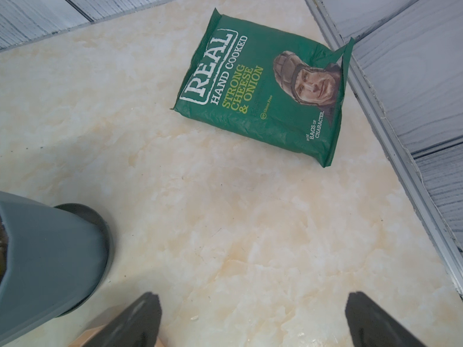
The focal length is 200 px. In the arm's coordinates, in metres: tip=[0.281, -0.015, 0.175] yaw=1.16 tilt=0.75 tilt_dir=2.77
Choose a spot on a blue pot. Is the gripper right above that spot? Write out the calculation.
Blue pot: at (58, 257)
Going straight down, the gripper lands at: (259, 257)
Gap right in the image ≈ -0.184 m
Gap up in the image ≈ 0.005 m
Image right, in the arm's axes = (cos(yaw), sin(yaw)) = (cos(1.16), sin(1.16)) = (0.399, 0.917)
Image up, in the arm's axes = (-sin(yaw), cos(yaw)) = (-0.917, 0.399)
Move = gap right * image right + gap up * image up = -0.184 * (0.399, 0.917) + 0.005 * (-0.917, 0.399) = (-0.078, -0.167) m
New position = tip + move = (0.281, -0.015) + (-0.078, -0.167) = (0.203, -0.182) m
Length of the move = sqrt((-0.078)^2 + (-0.167)^2) = 0.184 m
Lined up (within 0.02 m)? 0.184 >= 0.02, so no
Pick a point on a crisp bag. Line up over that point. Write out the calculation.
Crisp bag: at (263, 85)
Going straight down, the gripper lands at: (259, 257)
Gap right in the image ≈ 0.006 m
Gap up in the image ≈ 0.223 m
Image right, in the arm's axes = (cos(yaw), sin(yaw)) = (cos(1.16), sin(1.16)) = (0.399, 0.917)
Image up, in the arm's axes = (-sin(yaw), cos(yaw)) = (-0.917, 0.399)
Move = gap right * image right + gap up * image up = 0.006 * (0.399, 0.917) + 0.223 * (-0.917, 0.399) = (-0.202, 0.094) m
New position = tip + move = (0.281, -0.015) + (-0.202, 0.094) = (0.079, 0.079) m
Length of the move = sqrt((-0.202)^2 + 0.094^2) = 0.223 m
Lined up already (within 0.02 m)? 0.223 >= 0.02, so no
